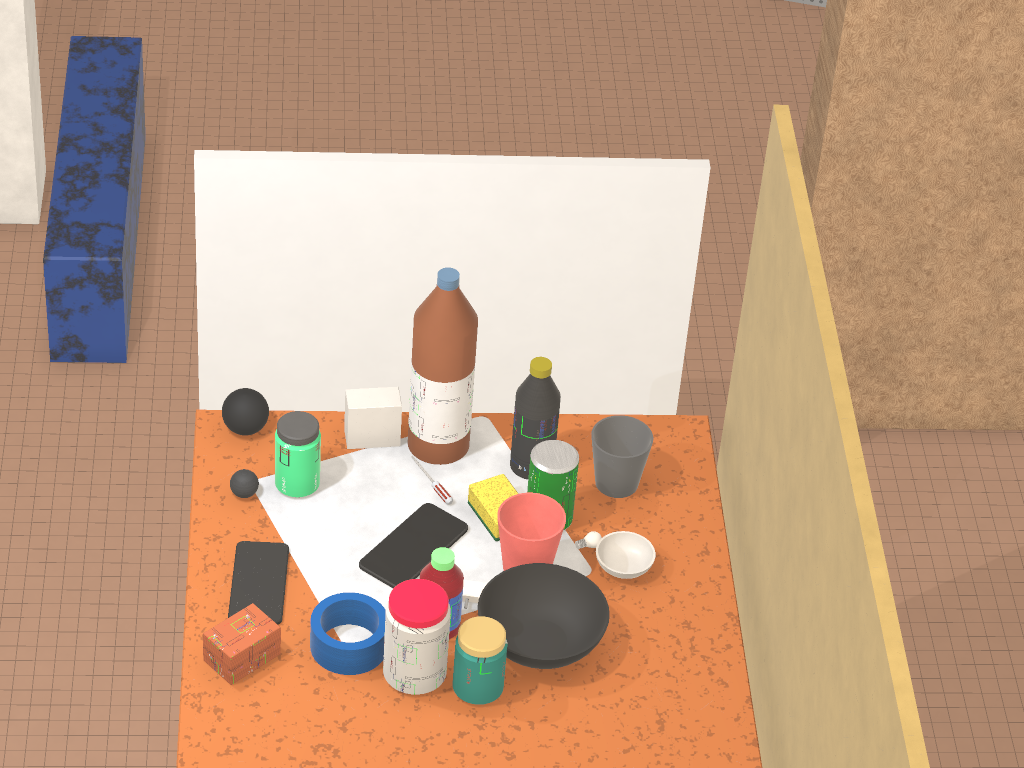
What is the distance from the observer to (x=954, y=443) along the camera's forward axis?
4.839 meters

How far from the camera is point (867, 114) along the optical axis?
4.376 meters

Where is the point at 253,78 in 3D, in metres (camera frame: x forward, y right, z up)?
(5.537, -0.533, 0.629)

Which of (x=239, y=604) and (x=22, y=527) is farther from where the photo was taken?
(x=22, y=527)

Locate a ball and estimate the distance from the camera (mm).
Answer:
[245,411], 3755 mm

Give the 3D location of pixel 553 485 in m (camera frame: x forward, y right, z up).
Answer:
(3.626, 0.056, -0.137)

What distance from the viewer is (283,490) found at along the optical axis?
145.86 inches

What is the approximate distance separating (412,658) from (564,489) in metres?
0.365

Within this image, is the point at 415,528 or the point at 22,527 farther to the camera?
the point at 22,527

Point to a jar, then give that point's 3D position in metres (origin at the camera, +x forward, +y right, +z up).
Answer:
[416,636], at (3.379, -0.120, -0.317)

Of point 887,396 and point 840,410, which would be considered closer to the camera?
point 840,410

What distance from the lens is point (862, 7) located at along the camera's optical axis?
4235mm

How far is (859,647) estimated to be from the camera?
2956 millimetres

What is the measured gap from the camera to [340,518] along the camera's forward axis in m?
3.689

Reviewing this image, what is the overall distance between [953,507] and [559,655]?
1399 mm

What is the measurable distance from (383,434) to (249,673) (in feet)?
1.523

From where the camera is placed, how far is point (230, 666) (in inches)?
134.95

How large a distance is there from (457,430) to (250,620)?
452mm

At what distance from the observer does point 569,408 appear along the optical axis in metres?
4.279
